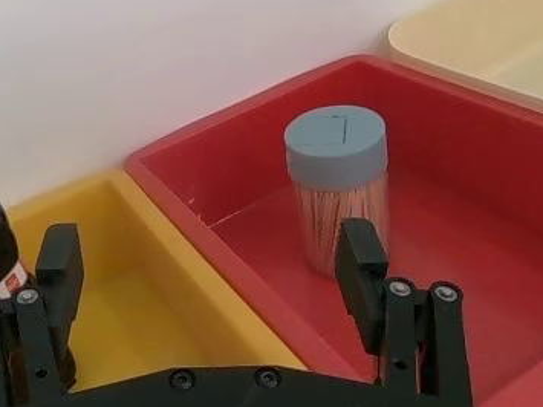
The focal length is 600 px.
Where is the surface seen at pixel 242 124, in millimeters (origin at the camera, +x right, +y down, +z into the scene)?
(-19, -50, 378)

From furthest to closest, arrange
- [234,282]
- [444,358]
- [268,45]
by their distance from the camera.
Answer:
[268,45]
[234,282]
[444,358]

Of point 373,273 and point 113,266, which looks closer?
point 373,273

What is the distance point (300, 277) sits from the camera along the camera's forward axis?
0.356 m

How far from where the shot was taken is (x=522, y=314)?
321 mm

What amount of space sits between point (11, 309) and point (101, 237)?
0.210 m

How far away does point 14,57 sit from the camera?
290 mm

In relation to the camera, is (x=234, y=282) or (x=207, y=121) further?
(x=207, y=121)

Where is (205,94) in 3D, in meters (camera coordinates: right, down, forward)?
(-0.041, -0.067, 0.367)

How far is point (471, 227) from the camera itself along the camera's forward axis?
38.0 cm

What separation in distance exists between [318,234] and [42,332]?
22.1 centimetres

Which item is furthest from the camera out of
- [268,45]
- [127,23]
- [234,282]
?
[268,45]

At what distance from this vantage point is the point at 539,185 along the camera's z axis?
34.6cm

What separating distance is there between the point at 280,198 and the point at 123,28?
16.3 centimetres

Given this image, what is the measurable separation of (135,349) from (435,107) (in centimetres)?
23.0

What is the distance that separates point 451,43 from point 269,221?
207mm

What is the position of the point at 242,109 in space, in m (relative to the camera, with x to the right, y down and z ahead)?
(-0.019, -0.059, 0.378)

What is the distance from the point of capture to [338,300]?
13.35 inches

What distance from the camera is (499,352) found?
0.991 feet

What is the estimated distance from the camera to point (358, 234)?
0.169 m

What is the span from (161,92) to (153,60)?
0.021m

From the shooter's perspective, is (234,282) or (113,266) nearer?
(234,282)

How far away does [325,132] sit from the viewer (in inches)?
12.81
